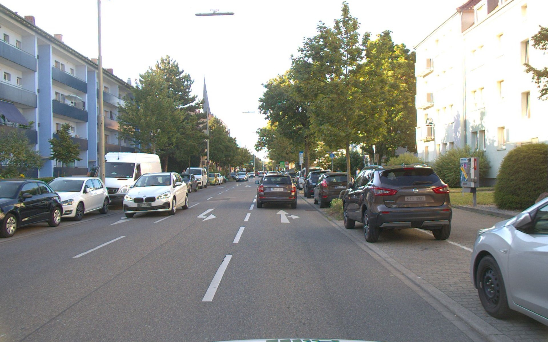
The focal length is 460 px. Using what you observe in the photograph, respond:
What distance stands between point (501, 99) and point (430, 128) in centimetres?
1001

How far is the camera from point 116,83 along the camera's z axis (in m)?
56.1

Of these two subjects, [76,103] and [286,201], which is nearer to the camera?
[286,201]

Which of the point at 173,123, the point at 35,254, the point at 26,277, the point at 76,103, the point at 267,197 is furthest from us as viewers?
the point at 76,103

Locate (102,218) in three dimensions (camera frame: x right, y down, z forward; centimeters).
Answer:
(-660, 179, 1733)

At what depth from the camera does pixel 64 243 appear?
33.5 feet

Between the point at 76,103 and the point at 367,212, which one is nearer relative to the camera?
the point at 367,212

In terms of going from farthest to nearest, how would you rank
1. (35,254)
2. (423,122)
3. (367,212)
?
(423,122), (367,212), (35,254)

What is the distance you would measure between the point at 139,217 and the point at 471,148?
2479 cm

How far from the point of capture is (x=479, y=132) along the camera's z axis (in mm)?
31474

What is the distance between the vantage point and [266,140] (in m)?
79.4

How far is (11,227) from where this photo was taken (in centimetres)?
1177

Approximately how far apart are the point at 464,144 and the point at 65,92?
3606 cm

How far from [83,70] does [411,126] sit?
34.0 meters

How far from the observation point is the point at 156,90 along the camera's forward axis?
2815cm

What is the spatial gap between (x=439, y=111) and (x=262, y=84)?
15.2 meters

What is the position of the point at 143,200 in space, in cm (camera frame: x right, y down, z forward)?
(-492, 113, 1680)

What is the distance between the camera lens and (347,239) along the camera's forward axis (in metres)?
10.5

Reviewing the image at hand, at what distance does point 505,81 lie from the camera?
91.3 feet

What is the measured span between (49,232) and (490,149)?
26.6m

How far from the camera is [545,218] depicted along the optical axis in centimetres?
420

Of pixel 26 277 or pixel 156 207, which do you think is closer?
pixel 26 277

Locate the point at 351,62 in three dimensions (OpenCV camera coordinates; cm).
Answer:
(257, -357, 1633)
